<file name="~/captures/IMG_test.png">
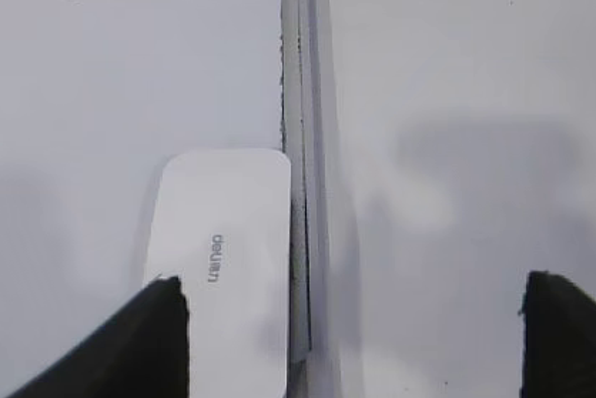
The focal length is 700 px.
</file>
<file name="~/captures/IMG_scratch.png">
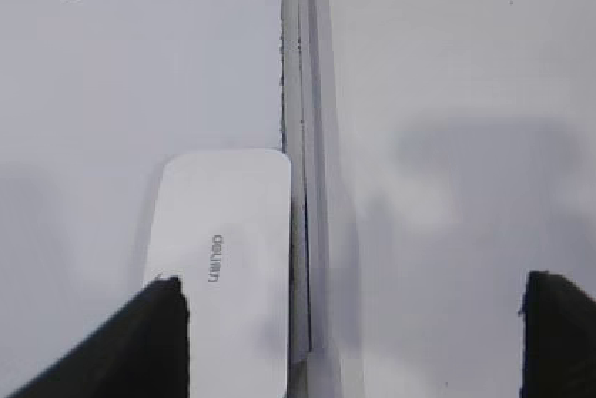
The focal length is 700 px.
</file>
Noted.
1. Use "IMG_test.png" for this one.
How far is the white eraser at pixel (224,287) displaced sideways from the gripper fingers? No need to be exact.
51 millimetres to the left
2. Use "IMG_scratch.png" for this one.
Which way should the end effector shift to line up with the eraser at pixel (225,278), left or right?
left
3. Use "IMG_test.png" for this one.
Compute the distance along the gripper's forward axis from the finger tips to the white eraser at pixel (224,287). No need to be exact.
147 millimetres
